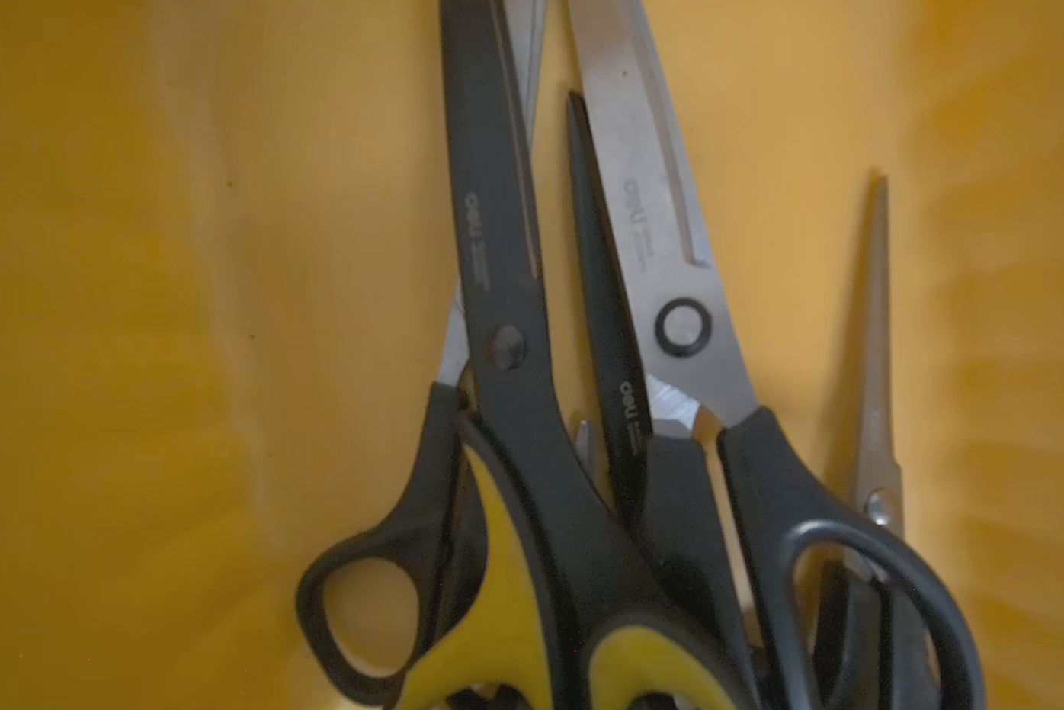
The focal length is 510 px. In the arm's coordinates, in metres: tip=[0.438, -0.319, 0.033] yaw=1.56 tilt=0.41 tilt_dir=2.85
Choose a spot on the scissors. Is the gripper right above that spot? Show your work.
Scissors: at (571, 630)
Going straight down, the gripper lands at: (592, 678)
Gap right in the image ≈ -0.004 m
Gap up in the image ≈ 0.011 m
Image right, in the arm's axes = (cos(yaw), sin(yaw)) = (cos(1.56), sin(1.56)) = (0.011, 1.000)
Image up, in the arm's axes = (-sin(yaw), cos(yaw)) = (-1.000, 0.011)
Move = gap right × image right + gap up × image up = -0.004 × (0.011, 1.000) + 0.011 × (-1.000, 0.011) = (-0.011, -0.004) m
Goal = tip + move = (0.438, -0.319) + (-0.011, -0.004) = (0.427, -0.323) m
Length of the move = √((-0.011)² + (-0.004)²) = 0.012 m
Lined up (within 0.02 m)? 0.012 < 0.02, so yes
